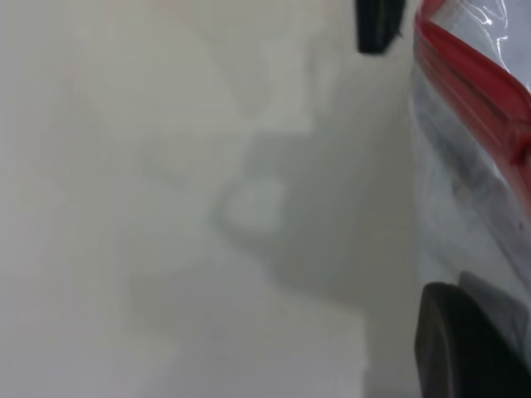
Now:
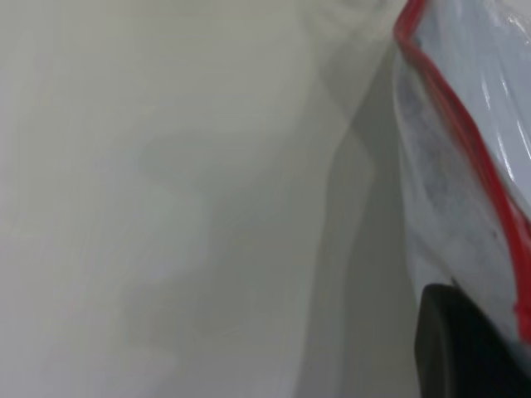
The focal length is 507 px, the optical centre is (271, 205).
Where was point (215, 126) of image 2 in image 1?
[145, 290]
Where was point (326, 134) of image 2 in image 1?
[267, 256]
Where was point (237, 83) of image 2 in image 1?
[155, 225]
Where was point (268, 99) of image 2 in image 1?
[193, 233]
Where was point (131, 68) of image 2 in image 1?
[35, 251]
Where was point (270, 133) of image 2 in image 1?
[207, 277]
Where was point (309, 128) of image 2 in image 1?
[246, 255]
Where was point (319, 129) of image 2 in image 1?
[257, 253]
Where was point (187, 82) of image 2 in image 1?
[100, 244]
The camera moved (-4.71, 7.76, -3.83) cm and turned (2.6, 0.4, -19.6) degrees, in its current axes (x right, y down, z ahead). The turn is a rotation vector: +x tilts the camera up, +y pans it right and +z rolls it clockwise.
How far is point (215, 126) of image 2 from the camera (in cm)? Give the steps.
In image 1: (145, 290)
Lens distortion: small
Corrected for the turn = (145, 290) rotated by (-2.6, -0.4, 19.6) degrees = (115, 265)
Parallax in y = 265 - 126 = 139 px
Pixels from centre = 265 - 205 = 60 px
Depth = (focal length * move down - pixels from centre * move ahead) / parallax = (507 * 7.76 - 60 * (-3.83)) / 139 = (3934.32 - (-229.8)) / 139 = 4164.12 / 139 = 30.0 cm
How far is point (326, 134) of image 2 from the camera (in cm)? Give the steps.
In image 1: (267, 256)
Lens distortion: small
Corrected for the turn = (267, 256) rotated by (-2.6, -0.4, 19.6) degrees = (243, 274)
Parallax in y = 274 - 134 = 140 px
Pixels from centre = 274 - 205 = 69 px
Depth = (focal length * move down - pixels from centre * move ahead) / parallax = (507 * 7.76 - 69 * (-3.83)) / 140 = (3934.32 - (-264.27)) / 140 = 4198.59 / 140 = 30.0 cm
